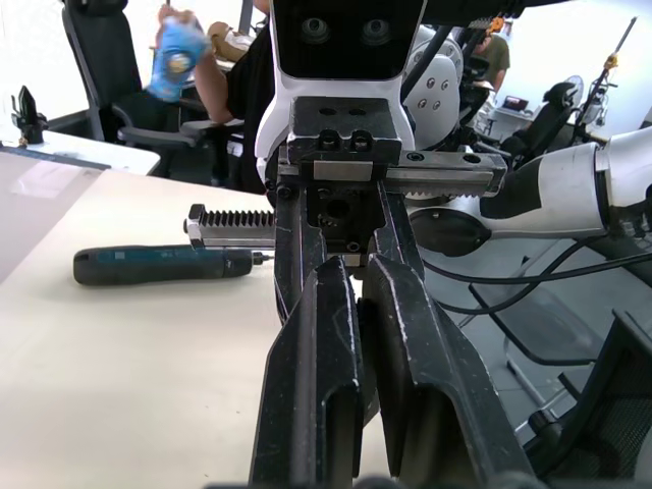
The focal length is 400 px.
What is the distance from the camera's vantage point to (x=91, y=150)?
0.962 meters

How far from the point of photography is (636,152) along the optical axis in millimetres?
248

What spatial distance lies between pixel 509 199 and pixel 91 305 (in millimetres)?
370

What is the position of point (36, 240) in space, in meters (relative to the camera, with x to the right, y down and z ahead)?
(-0.313, -0.004, 0.426)

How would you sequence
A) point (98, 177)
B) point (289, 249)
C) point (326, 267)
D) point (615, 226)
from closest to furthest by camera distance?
point (326, 267)
point (289, 249)
point (615, 226)
point (98, 177)

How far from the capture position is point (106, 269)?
376 mm

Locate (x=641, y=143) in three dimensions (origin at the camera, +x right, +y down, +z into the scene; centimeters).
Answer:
(20.0, -6.4, 24.9)

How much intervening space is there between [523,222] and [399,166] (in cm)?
20.5

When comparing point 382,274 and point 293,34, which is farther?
point 293,34

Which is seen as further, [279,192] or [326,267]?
[279,192]

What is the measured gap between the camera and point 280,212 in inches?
4.83

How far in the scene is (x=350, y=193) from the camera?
133mm

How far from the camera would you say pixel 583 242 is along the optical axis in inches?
11.89

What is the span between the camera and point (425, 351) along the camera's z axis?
62 mm

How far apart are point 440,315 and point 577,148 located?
0.917 ft

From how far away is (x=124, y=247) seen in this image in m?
0.391

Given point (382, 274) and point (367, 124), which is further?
point (367, 124)

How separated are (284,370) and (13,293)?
0.400m

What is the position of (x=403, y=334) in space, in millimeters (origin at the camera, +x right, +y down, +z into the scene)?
(13, 14, 64)

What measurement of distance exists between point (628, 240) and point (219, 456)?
32.7 centimetres

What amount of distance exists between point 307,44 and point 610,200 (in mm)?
236

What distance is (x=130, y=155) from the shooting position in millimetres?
981

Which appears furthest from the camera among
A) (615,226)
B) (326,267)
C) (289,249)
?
(615,226)
